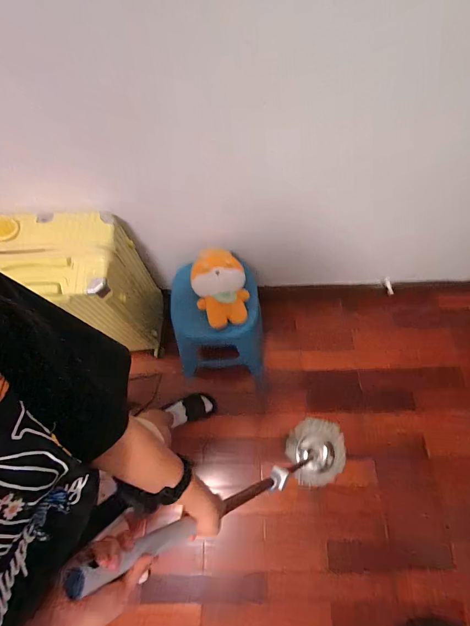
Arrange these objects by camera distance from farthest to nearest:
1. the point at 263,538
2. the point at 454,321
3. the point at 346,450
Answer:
the point at 454,321
the point at 346,450
the point at 263,538

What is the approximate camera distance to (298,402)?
1.39 m

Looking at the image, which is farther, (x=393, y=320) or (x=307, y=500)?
(x=393, y=320)

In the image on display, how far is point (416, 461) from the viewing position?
4.213 feet

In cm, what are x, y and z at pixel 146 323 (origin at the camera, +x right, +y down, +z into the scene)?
(-33.3, 4.0, 117.6)

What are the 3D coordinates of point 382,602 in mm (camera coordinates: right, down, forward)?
(533, 1042, 1132)

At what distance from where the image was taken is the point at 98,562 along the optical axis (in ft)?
1.16

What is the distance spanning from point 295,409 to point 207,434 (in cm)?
39.7

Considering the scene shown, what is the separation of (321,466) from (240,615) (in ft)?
2.09

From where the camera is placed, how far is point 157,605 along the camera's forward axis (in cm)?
121.0

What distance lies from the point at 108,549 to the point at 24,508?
183 millimetres

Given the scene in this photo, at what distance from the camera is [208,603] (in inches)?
48.87

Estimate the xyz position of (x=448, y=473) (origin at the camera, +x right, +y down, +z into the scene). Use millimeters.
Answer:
(835, 628, 1230)

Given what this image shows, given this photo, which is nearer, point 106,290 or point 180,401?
point 106,290

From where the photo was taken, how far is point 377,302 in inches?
63.30

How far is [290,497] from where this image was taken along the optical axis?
1280mm

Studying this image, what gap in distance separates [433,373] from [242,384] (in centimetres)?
98.7

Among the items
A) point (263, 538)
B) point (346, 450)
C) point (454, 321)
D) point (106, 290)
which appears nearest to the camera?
point (106, 290)

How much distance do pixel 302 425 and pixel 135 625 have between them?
3.207 feet

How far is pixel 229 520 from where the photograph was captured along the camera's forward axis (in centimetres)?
124.5

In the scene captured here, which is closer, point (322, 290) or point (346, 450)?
point (346, 450)

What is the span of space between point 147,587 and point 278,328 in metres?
1.14

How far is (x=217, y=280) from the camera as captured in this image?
970mm
